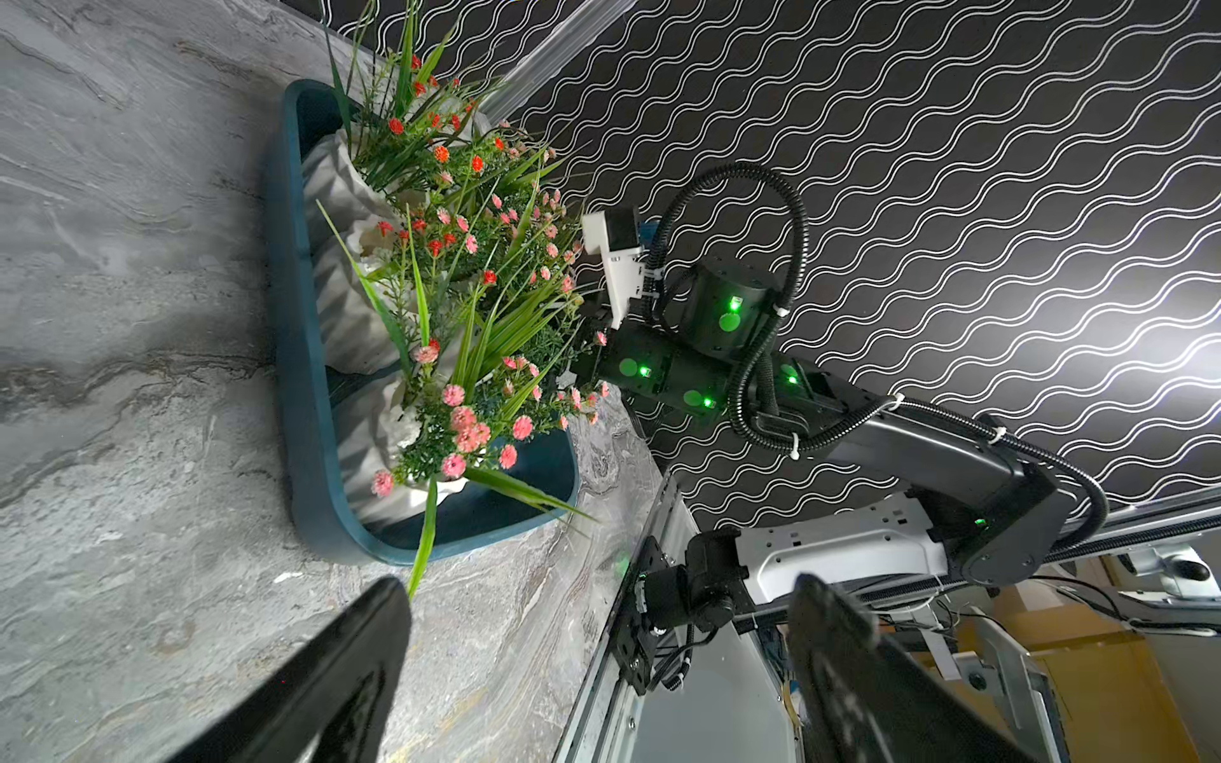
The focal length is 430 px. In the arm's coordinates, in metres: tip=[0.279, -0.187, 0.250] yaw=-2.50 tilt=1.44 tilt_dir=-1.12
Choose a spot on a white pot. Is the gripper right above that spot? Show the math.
White pot: pixel (375, 427)
Where the gripper would land: (143, 750)
Error right in the image ≈ -0.003 m
Error up in the image ≈ 0.131 m
Image right, in the arm's axes = (cos(yaw), sin(yaw)) = (cos(-2.50), sin(-2.50)) = (-0.801, -0.598)
Image up, in the arm's axes = (-sin(yaw), cos(yaw)) = (0.598, -0.801)
Move = error right × image right + error up × image up = -0.003 × (-0.801, -0.598) + 0.131 × (0.598, -0.801) = (0.081, -0.103) m
Goal = tip + move = (0.279, -0.187) + (0.081, -0.103) = (0.360, -0.290) m
Distance to move = √(0.081² + (-0.103)²) = 0.131 m
Lined up (within 0.02 m)? 0.131 ≥ 0.02, so no
